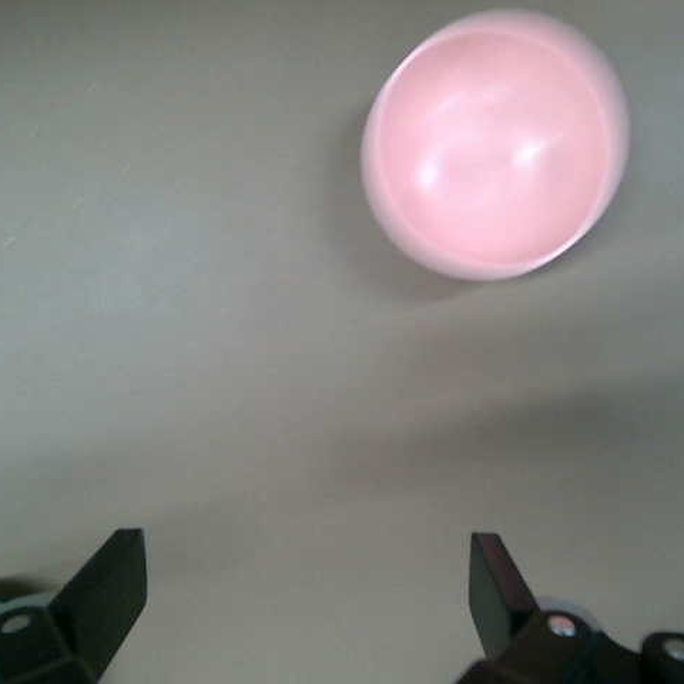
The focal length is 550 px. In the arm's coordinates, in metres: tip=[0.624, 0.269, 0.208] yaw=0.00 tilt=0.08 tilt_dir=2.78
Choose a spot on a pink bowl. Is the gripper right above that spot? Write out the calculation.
Pink bowl: at (496, 138)
Where the gripper would land: (355, 405)
Offset right in the image ≈ 0.091 m
Offset up in the image ≈ 0.170 m
Image right, in the arm's axes = (cos(yaw), sin(yaw)) = (cos(0.00), sin(0.00)) = (1.000, 0.000)
Image up, in the arm's axes = (-sin(yaw), cos(yaw)) = (0.000, 1.000)
Move = offset right * image right + offset up * image up = 0.091 * (1.000, 0.000) + 0.170 * (0.000, 1.000) = (0.091, 0.170) m
Target = tip + move = (0.624, 0.269) + (0.091, 0.170) = (0.715, 0.439) m
Length of the move = sqrt(0.091^2 + 0.170^2) = 0.193 m
Lined up (within 0.02 m)? 0.193 >= 0.02, so no
